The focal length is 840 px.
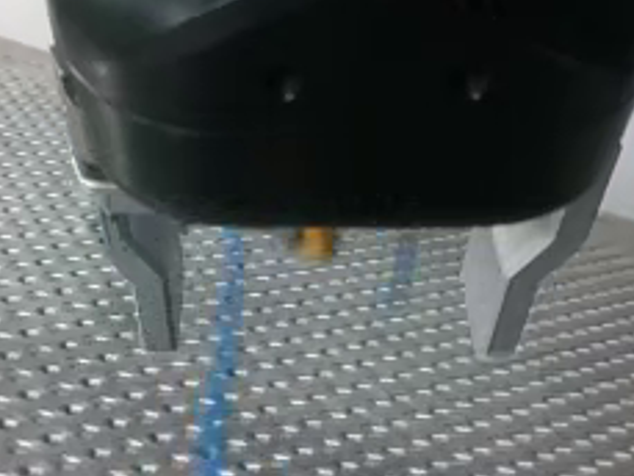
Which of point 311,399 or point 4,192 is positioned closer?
point 311,399

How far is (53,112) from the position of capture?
2.046ft

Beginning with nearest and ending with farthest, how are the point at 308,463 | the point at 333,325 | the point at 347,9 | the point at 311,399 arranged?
1. the point at 347,9
2. the point at 308,463
3. the point at 311,399
4. the point at 333,325

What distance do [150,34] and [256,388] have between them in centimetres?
34.0

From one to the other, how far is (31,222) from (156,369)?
0.142 meters

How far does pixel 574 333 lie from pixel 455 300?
74 mm

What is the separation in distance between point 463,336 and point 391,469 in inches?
5.17

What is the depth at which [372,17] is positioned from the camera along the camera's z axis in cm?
7.5

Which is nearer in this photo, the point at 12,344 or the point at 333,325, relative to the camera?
the point at 12,344

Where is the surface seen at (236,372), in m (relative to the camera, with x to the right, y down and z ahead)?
(-0.040, 0.066, 0.410)

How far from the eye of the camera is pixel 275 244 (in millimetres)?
528

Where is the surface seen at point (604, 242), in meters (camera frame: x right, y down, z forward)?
(0.216, 0.004, 0.650)

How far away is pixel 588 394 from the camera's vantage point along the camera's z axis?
0.469 metres

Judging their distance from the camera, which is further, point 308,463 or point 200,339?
point 200,339

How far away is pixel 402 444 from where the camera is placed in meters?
0.392

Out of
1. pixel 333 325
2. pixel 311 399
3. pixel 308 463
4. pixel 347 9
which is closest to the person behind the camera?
pixel 347 9

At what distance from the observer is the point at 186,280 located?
0.469m

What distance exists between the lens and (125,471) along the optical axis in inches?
13.21

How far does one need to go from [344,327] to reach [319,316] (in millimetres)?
15

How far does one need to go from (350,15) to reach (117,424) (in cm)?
31.7

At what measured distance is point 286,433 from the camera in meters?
0.381

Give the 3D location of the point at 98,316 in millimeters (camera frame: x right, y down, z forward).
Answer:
(-111, 40, 420)

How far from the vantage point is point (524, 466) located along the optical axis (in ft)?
1.318
